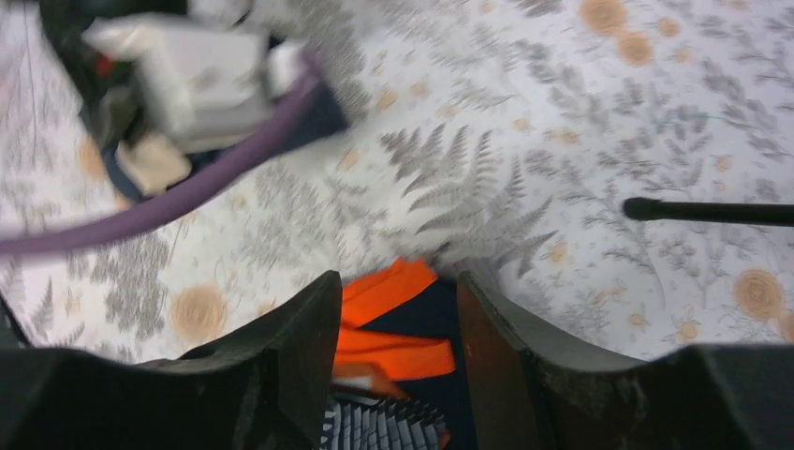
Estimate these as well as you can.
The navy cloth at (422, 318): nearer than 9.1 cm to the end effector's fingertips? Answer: No
